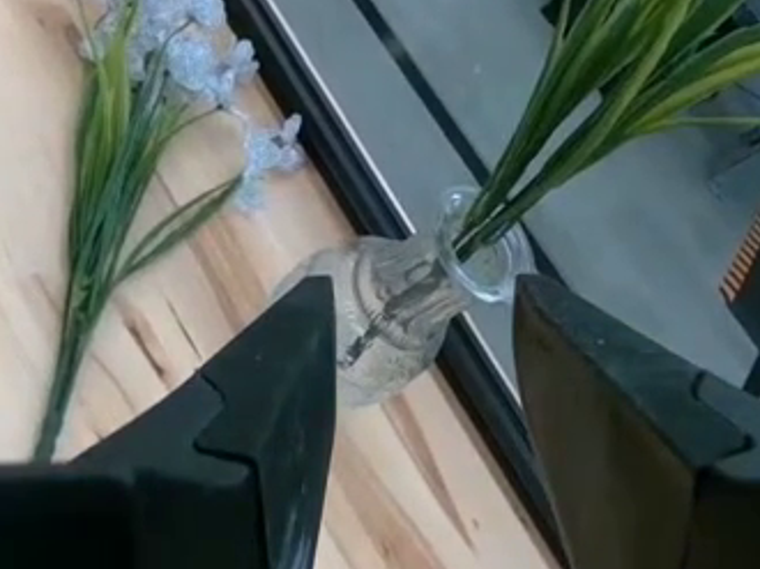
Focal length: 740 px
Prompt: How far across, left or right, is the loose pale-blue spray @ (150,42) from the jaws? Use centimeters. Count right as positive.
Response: -11.5

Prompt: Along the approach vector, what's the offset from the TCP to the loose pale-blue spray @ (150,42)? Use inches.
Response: 10.9

